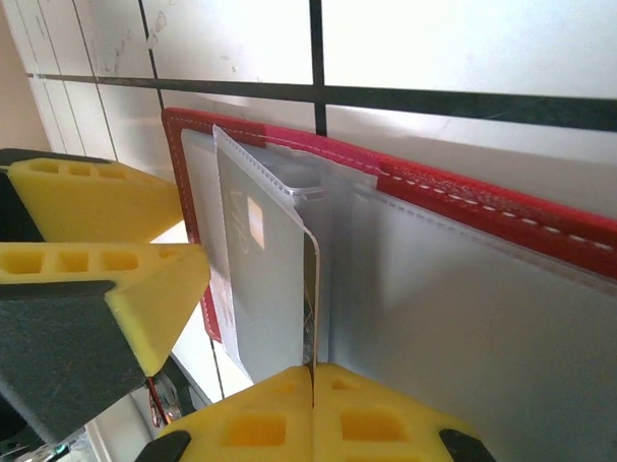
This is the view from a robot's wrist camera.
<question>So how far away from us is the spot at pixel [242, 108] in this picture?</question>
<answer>~11.7 centimetres.</answer>
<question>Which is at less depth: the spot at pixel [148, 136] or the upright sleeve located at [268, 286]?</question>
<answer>The upright sleeve located at [268, 286].</answer>
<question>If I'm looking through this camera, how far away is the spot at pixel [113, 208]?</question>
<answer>~16.1 centimetres.</answer>
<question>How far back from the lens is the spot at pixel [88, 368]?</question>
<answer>~10.9 centimetres.</answer>
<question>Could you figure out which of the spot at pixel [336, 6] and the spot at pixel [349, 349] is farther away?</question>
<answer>The spot at pixel [349, 349].</answer>
